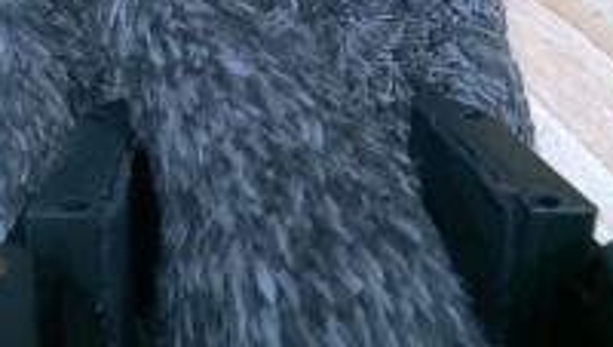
> Distance from point [482, 75] to point [482, 152] (mm)?
23 mm.
> Distance from point [534, 32] to point [314, 102] (mm)?
69 mm.
> Distance from point [271, 109] to point [292, 145] (mm)?
6 mm.
> What's the distance from my viewpoint to point [482, 152] (mm)?
84 mm.
